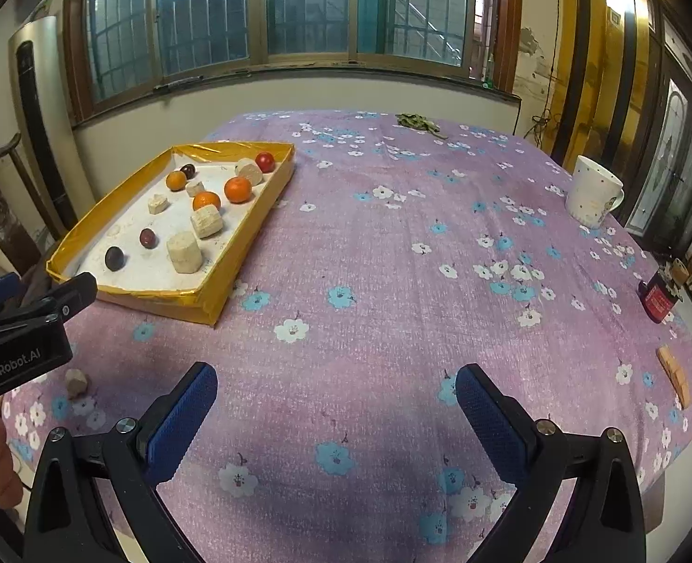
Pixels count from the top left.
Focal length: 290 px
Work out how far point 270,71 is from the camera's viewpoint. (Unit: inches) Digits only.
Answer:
42.7
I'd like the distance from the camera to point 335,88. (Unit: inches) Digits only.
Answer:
45.6
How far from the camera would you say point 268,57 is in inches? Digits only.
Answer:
44.2
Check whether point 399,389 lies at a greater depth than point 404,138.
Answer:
no
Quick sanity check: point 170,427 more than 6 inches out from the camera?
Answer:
no
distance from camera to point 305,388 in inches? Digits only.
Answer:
7.0
